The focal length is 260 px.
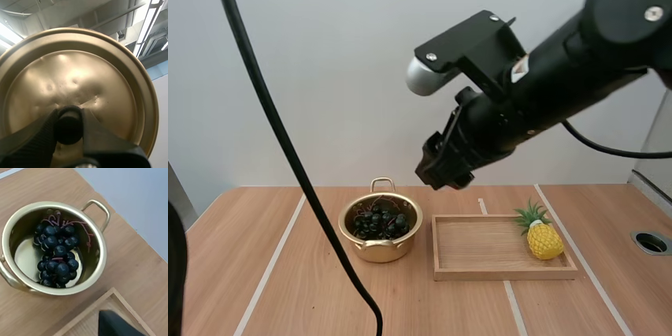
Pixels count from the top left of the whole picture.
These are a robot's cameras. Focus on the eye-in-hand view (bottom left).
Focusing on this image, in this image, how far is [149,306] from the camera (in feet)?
1.591

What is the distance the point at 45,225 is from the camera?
45.4 cm

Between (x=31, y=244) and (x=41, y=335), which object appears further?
(x=31, y=244)

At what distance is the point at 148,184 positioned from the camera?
1.584 ft

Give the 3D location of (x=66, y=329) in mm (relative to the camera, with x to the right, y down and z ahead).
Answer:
(-27, 117, 393)

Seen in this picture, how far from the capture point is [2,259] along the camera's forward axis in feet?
1.141

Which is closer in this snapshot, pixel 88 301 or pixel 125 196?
pixel 88 301

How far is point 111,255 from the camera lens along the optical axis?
0.513m

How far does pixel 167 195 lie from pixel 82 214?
15.0 cm

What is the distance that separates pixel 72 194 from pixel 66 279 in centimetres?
22.8

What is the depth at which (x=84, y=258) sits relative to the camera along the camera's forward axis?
466 mm

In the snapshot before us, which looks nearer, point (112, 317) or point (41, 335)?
point (112, 317)

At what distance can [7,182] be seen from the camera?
522mm

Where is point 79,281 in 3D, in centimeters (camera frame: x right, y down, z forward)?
(-0.8, 4.8, 42.2)

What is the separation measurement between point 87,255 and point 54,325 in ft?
0.431

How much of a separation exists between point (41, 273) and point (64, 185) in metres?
0.237

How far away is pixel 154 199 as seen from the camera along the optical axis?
1.611 ft
